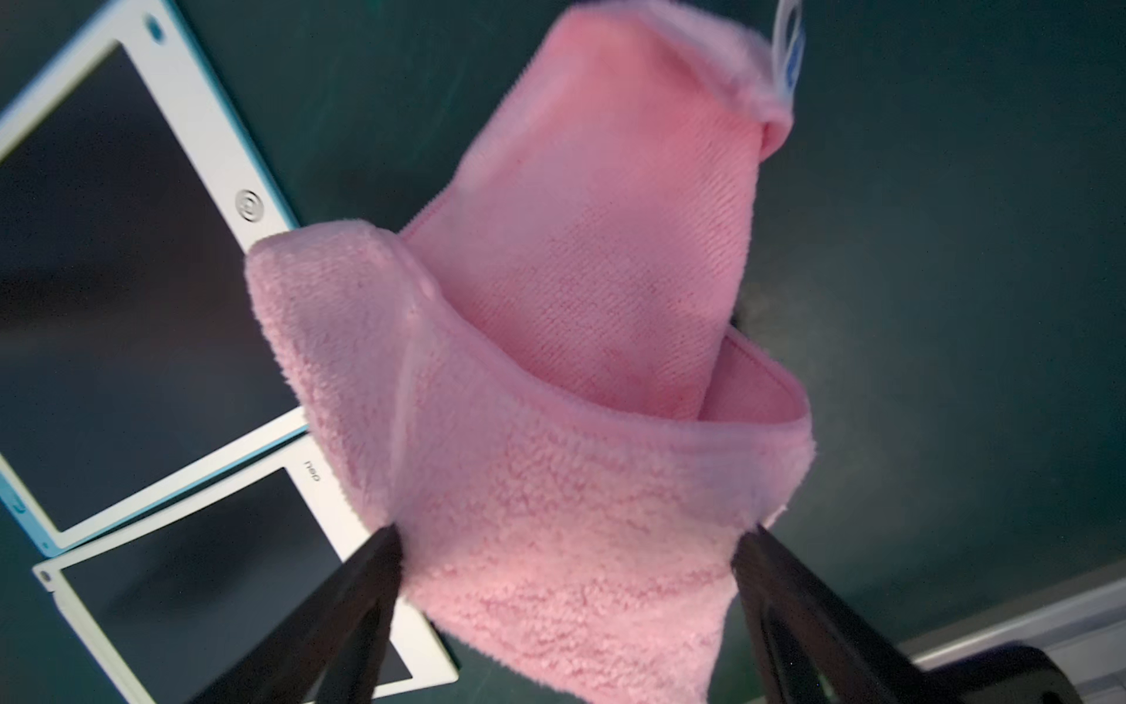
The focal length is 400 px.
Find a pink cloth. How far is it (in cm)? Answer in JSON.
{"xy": [545, 406], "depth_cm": 8.9}
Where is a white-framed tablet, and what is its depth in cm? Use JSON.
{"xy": [173, 592], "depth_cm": 23.4}
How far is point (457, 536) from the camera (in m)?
0.091
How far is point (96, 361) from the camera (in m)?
0.200
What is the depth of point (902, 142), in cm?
13.2
